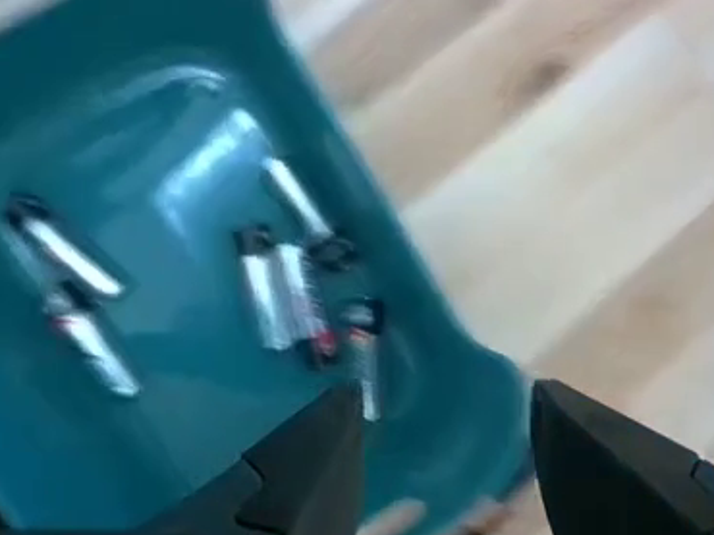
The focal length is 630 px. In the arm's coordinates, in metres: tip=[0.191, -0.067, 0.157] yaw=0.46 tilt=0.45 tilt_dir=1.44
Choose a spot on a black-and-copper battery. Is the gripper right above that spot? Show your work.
Black-and-copper battery: at (309, 327)
Spot straight below the gripper: (316, 362)
Gap right in the picture: about -0.003 m
Gap up in the picture: about 0.015 m
Picture right, in the arm's axes = (cos(yaw), sin(yaw)) = (cos(0.46), sin(0.46)) = (0.896, 0.444)
Picture up, in the arm's axes = (-sin(yaw), cos(yaw)) = (-0.444, 0.896)
Move = gap right * picture right + gap up * picture up = -0.003 * (0.896, 0.444) + 0.015 * (-0.444, 0.896) = (-0.009, 0.012) m
Goal = tip + move = (0.191, -0.067) + (-0.009, 0.012) = (0.182, -0.055) m
Length of the move = sqrt((-0.009)^2 + 0.012^2) = 0.015 m
Lined up (within 0.02 m)? 0.015 < 0.02, so yes
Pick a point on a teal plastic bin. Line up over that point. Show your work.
Teal plastic bin: at (116, 109)
Spot straight below the gripper: (316, 362)
Gap right in the picture: about -0.077 m
Gap up in the picture: about 0.101 m
Picture right, in the arm's axes = (cos(yaw), sin(yaw)) = (cos(0.46), sin(0.46)) = (0.896, 0.444)
Picture up, in the arm's axes = (-sin(yaw), cos(yaw)) = (-0.444, 0.896)
Move = gap right * picture right + gap up * picture up = -0.077 * (0.896, 0.444) + 0.101 * (-0.444, 0.896) = (-0.114, 0.056) m
Goal = tip + move = (0.191, -0.067) + (-0.114, 0.056) = (0.077, -0.011) m
Length of the move = sqrt((-0.114)^2 + 0.056^2) = 0.127 m
Lined up before moving (within 0.02 m)? 0.127 >= 0.02, so no
